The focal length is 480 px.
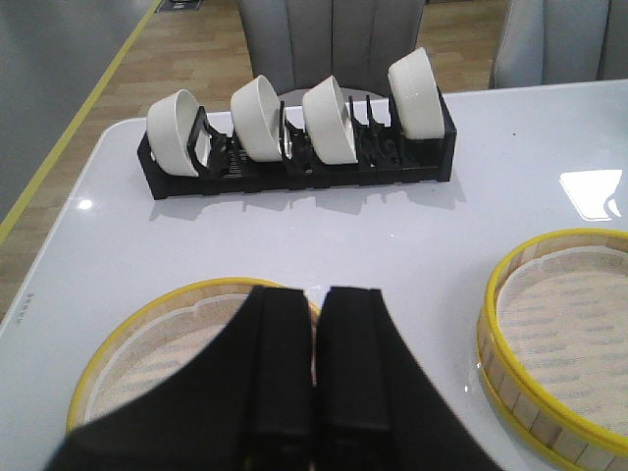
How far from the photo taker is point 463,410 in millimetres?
414

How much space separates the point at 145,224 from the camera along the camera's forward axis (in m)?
0.620

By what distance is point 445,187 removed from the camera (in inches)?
24.96

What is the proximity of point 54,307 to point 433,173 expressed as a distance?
48.0 centimetres

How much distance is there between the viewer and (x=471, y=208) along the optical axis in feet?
1.971

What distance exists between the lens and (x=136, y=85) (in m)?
2.736

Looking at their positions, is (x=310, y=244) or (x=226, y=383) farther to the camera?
(x=310, y=244)

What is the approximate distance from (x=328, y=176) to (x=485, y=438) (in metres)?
0.357

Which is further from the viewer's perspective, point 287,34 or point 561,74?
point 287,34

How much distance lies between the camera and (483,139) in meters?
0.706

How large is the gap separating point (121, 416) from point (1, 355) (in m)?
0.522

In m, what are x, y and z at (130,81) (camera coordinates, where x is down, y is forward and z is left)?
(-0.755, 2.774, 1.053)

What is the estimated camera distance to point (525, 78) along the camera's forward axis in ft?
2.865

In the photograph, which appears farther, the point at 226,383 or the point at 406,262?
the point at 406,262

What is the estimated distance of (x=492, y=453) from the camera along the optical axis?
0.388 meters

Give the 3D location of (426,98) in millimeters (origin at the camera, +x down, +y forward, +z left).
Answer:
(-136, 569, -131)

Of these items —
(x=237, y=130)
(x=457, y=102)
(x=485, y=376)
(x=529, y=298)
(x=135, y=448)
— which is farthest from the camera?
(x=457, y=102)

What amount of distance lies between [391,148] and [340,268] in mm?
214

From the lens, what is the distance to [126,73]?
286.6cm

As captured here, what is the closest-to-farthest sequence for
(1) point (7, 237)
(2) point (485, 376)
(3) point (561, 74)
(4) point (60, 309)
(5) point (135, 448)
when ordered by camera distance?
1. (5) point (135, 448)
2. (2) point (485, 376)
3. (4) point (60, 309)
4. (3) point (561, 74)
5. (1) point (7, 237)

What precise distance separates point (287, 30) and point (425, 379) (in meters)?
1.380

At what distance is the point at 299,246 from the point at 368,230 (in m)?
0.087

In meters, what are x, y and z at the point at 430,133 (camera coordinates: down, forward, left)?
(-0.101, 0.607, -0.145)
